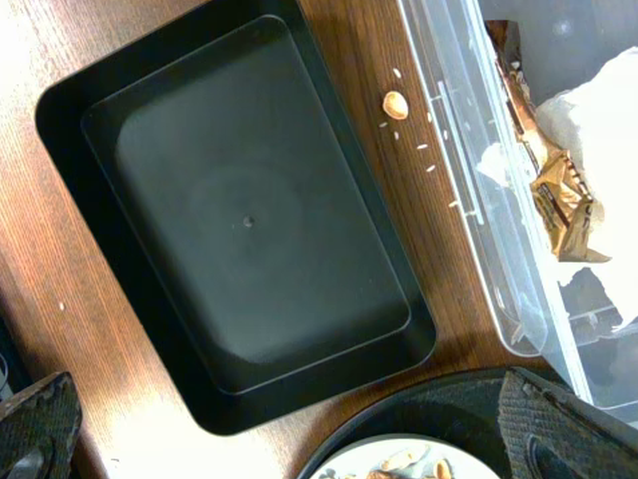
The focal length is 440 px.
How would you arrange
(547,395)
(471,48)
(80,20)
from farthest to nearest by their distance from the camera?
(80,20), (471,48), (547,395)

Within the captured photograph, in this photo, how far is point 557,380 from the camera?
0.336 m

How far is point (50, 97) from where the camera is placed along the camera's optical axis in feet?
0.883

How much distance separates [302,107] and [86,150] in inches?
6.35

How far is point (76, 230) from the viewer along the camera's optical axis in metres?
0.324

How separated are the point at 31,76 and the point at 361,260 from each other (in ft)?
0.911

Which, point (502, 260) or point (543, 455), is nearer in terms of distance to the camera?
point (543, 455)

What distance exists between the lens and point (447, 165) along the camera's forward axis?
0.316 metres

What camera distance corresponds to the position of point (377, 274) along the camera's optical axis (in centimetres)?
33.2

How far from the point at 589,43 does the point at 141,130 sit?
31.3 centimetres

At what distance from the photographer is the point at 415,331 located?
1.088 ft

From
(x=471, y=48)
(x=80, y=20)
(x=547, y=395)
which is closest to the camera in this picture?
(x=547, y=395)

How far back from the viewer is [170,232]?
1.059 ft

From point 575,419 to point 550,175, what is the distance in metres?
0.239

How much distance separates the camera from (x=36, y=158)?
31.4cm

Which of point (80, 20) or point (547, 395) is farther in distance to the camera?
point (80, 20)

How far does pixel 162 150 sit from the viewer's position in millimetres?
311

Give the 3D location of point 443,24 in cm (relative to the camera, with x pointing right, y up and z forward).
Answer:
(7.4, 12.9, 26.4)

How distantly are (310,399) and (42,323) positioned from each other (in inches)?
8.91

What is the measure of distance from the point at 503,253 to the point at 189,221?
9.06 inches

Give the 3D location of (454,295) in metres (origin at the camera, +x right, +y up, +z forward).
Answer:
(0.102, -0.042, 0.335)

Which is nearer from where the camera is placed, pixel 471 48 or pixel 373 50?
pixel 471 48

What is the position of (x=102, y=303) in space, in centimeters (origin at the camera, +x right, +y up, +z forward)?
(-17.3, -5.1, 33.6)
